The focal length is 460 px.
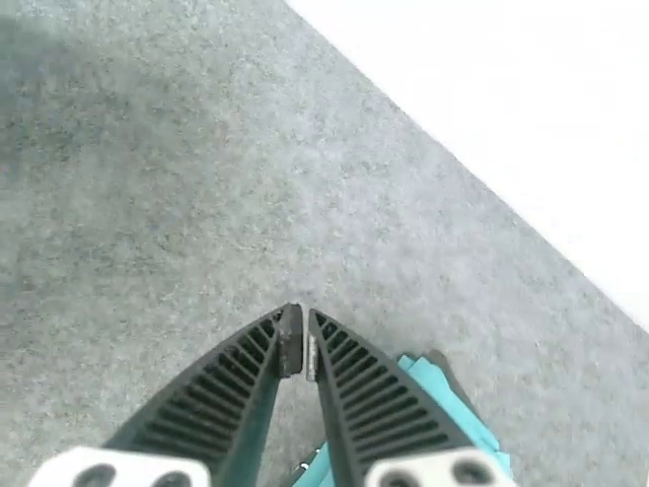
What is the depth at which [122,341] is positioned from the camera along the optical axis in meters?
0.323

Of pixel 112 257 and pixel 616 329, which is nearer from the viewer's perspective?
pixel 112 257

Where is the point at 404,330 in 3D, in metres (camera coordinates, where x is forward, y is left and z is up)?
(0.428, -0.065, -0.081)

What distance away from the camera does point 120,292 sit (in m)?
0.331

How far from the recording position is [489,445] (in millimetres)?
373

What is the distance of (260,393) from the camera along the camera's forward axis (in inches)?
3.96

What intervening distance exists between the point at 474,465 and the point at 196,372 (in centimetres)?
5.8

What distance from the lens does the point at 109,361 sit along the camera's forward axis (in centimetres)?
31.6

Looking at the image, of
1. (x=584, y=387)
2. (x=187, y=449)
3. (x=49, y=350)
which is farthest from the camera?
(x=584, y=387)

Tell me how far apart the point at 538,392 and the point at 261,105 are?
15.92 inches

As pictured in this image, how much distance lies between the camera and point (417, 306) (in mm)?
442

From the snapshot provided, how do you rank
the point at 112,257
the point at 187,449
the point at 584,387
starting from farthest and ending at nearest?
the point at 584,387, the point at 112,257, the point at 187,449

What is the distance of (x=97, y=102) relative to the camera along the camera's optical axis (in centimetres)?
36.2

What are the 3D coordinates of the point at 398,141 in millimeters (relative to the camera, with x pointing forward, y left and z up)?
(494, -69, 111)

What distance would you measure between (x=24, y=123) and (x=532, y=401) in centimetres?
51.7

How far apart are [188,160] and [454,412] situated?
298mm

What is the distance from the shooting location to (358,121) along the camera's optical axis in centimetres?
47.7

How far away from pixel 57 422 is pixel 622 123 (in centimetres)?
51.7

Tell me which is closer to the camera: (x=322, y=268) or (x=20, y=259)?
(x=20, y=259)

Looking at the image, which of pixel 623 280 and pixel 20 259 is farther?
pixel 623 280

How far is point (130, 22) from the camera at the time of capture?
1.294 ft

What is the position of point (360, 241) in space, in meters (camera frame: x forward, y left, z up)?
(0.434, -0.025, 0.002)

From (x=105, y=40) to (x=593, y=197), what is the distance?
1.631 ft
